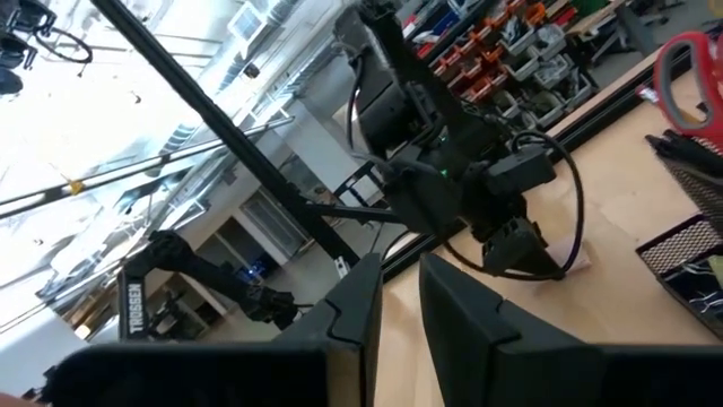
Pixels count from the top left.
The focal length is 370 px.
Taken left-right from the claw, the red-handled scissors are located 0.213 m to the right.
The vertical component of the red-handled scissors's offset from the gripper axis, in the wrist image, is 0.054 m up.
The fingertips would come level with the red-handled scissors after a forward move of 0.158 m.
